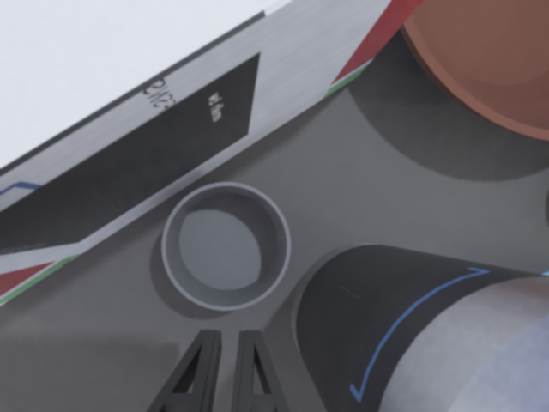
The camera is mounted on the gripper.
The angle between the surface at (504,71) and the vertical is 90 deg.
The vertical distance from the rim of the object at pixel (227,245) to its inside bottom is 1.1 inches.
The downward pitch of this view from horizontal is 84 deg.
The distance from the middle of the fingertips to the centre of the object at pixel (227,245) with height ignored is 1.0 inches.
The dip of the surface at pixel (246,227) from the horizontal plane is 0 deg.
